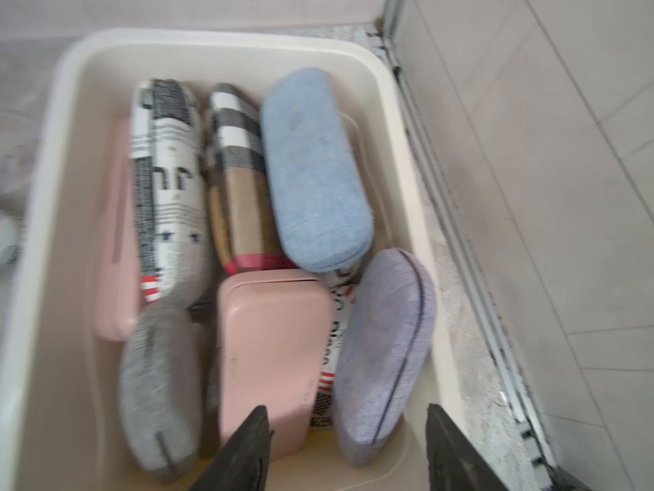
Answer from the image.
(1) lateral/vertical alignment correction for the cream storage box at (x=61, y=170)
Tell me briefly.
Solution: Just 0.174 m to the left and 0.059 m up.
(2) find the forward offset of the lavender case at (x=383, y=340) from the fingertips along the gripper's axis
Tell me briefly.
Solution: 0.063 m in the pointing direction.
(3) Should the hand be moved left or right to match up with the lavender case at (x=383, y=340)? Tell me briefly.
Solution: Right, no doubt.
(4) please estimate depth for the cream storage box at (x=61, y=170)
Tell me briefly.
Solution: Depth: 0.168 m.
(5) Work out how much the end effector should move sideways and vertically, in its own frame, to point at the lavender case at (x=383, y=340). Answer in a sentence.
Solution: To line the gripper up with the lavender case at (x=383, y=340) in its own frame, it should move 0.022 m to the right and 0.023 m down.
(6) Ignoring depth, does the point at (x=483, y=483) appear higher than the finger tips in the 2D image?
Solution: No.
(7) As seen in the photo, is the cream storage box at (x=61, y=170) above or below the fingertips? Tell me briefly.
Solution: The cream storage box at (x=61, y=170) appears above the fingertips in the photo.
